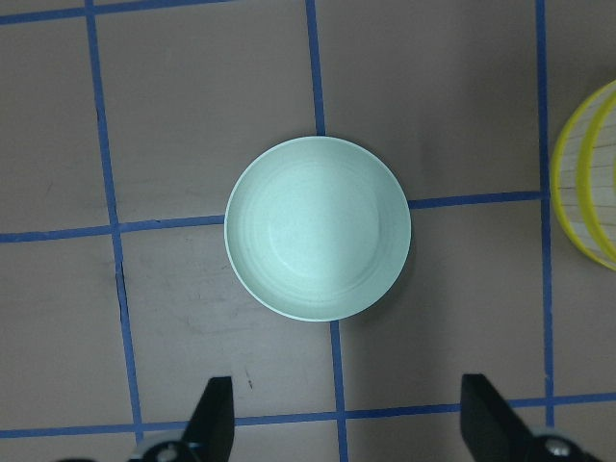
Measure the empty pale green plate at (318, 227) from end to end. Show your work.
Real size ≈ 20.2 cm
Endpoints: (223, 229), (411, 229)
Size in the image = 411 − 223 = 188 px
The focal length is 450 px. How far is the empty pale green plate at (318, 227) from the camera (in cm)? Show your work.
Depth = focal length × real size / size in the image = 450 × 20.2 / 188 = 48.4 cm
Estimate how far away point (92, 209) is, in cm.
50.7
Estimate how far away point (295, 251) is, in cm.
50.0
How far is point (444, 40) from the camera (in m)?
0.478
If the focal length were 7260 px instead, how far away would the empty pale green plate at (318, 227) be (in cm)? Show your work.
Depth = focal length × real size / size in the image = 7260 × 20.2 / 188 = 780.1 cm
